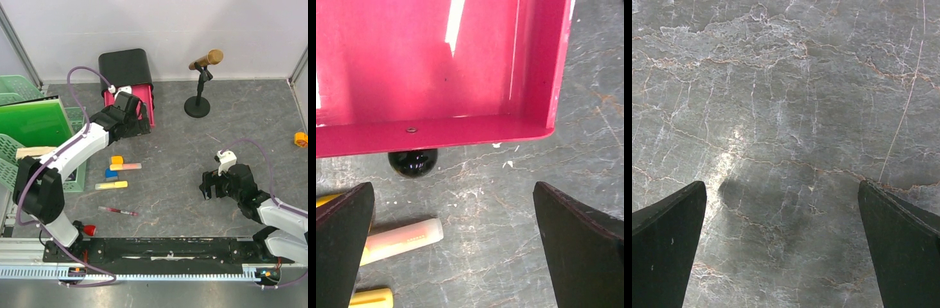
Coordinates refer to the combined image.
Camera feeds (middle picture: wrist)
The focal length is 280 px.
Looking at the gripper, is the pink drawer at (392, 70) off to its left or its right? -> left
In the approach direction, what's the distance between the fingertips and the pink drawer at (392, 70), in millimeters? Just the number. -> 64
